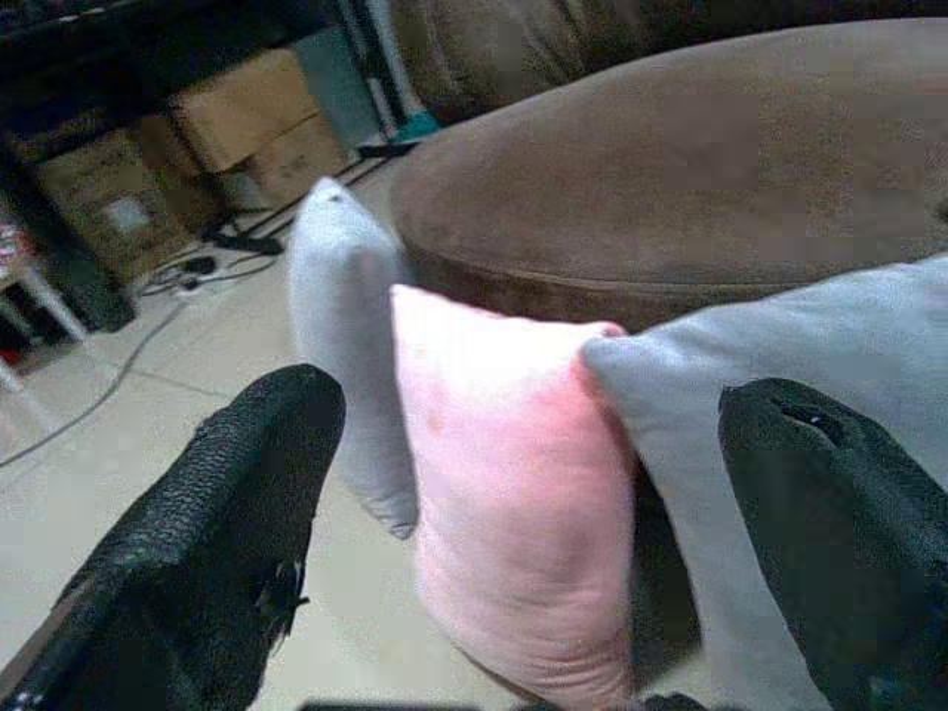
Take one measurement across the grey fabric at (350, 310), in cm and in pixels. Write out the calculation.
Actual span ≈ 38.7 cm
Edges: (347, 191), (355, 494)
Span in the image = sqrt((355 - 347)^2 + (494 - 191)^2) = 303 px
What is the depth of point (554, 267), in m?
0.473
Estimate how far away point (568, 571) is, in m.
0.459
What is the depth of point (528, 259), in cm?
49.2
